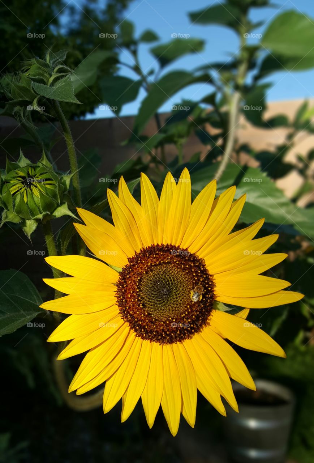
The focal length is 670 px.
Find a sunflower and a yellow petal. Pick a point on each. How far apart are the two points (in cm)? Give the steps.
Sunflower: at (166, 300), depth ≈ 49.1 cm
Yellow petal: at (170, 390), depth ≈ 46.9 cm
Offset across the image ≈ 6.1 cm
Depth offset = 49.1 − 46.9 = 2.2 cm
Total distance = √(offset across the image² + depth offset²) = √(6.1² + 2.2²) = 6.5 cm
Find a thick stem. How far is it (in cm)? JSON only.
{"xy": [73, 169], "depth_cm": 46.6}
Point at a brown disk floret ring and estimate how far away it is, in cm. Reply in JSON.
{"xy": [165, 293], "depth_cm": 49.4}
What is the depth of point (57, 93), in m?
0.41
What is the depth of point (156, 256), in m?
0.49
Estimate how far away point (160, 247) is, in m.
0.49
